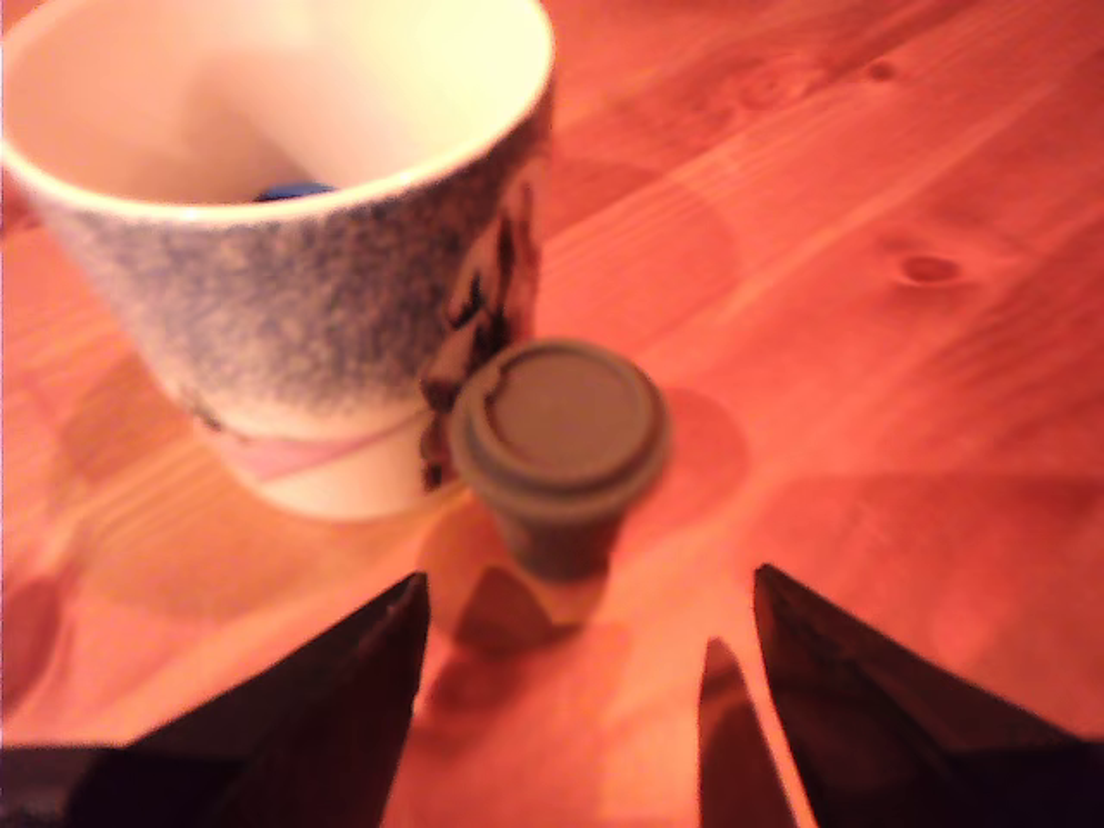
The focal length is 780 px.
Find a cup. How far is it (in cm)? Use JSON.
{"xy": [316, 326], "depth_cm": 11.1}
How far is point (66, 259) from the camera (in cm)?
20.8
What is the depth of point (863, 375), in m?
0.19
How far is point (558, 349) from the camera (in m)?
0.14
